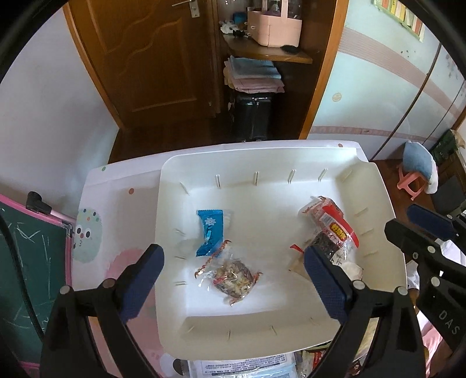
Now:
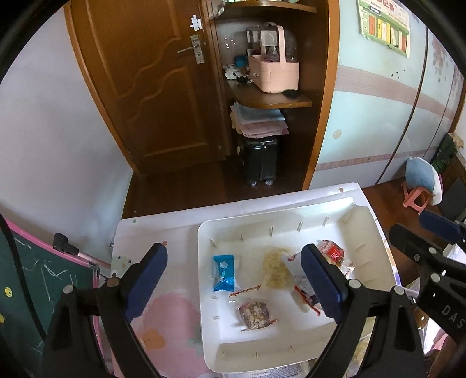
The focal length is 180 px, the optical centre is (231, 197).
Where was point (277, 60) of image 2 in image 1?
[278, 15]
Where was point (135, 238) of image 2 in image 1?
[103, 187]
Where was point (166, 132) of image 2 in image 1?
[154, 86]
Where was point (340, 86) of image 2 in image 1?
[344, 48]
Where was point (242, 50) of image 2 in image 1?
[242, 7]
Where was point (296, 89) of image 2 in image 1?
[296, 45]
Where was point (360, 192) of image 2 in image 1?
[362, 152]
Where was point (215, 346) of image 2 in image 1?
[176, 319]
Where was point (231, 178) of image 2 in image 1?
[219, 136]
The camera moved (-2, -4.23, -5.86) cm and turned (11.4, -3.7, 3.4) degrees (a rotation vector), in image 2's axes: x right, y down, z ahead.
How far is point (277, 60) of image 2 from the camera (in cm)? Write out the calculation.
In image 1: (278, 15)
Lens distortion: too large to triangulate
Estimated depth ≈ 56.2 cm
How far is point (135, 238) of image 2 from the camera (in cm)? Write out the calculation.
In image 1: (103, 187)
Lens distortion: too large to triangulate
Estimated depth ≈ 38.0 cm
